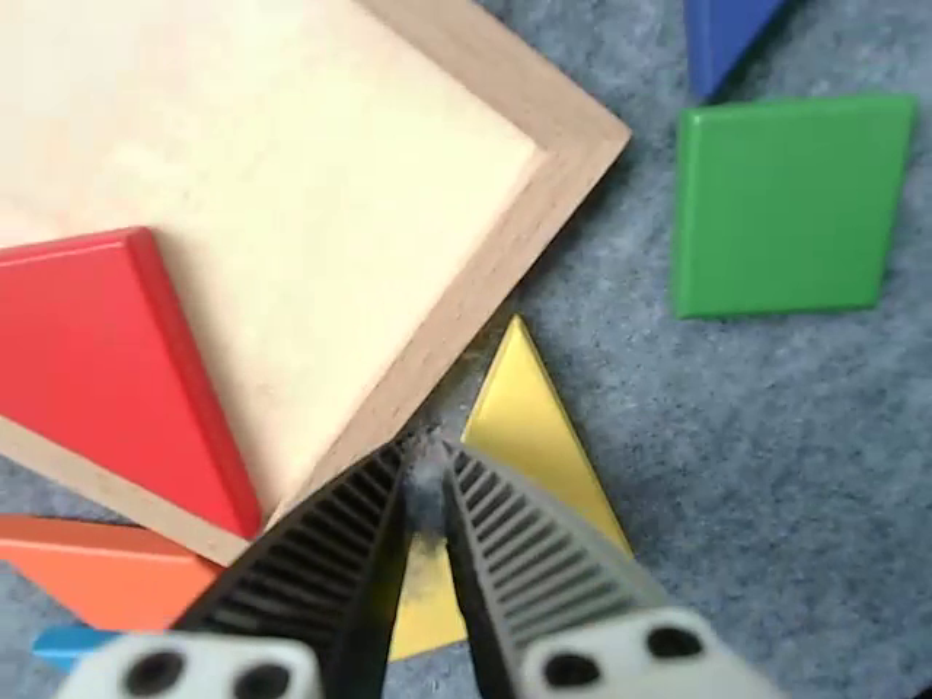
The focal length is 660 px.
> Tell me how wide the green square at column 787, row 204 is. Roughly is fine.
The width of the green square at column 787, row 204 is 3 cm.
